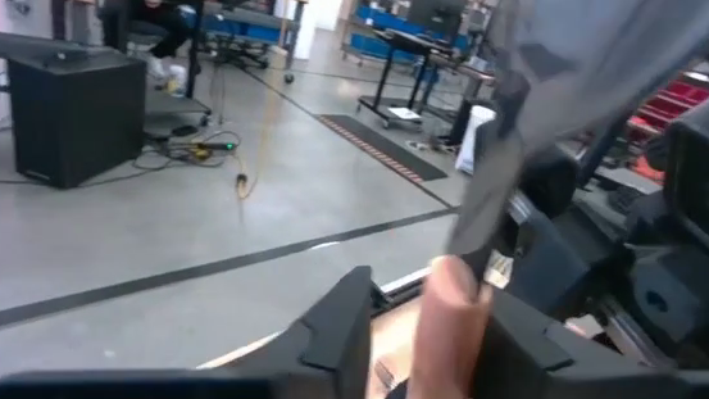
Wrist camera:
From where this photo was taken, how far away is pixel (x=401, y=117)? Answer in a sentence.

In camera coordinates, pixel (x=401, y=117) has a depth of 15.6 feet.

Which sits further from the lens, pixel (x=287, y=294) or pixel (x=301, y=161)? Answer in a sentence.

Given pixel (x=301, y=161) and pixel (x=287, y=294), the farther one from the lens is pixel (x=301, y=161).

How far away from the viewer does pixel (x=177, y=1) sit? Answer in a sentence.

Measured from the camera, pixel (x=177, y=1) is 9.4 feet away.

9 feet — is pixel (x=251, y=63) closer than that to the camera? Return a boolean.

false

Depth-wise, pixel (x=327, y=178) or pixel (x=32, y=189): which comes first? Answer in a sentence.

Of pixel (x=327, y=178) and pixel (x=32, y=189), the lower depth value goes to pixel (x=32, y=189).

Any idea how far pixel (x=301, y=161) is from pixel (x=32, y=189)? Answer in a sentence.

Measured point to point, pixel (x=301, y=161) and pixel (x=32, y=189) are 5.4 feet apart.

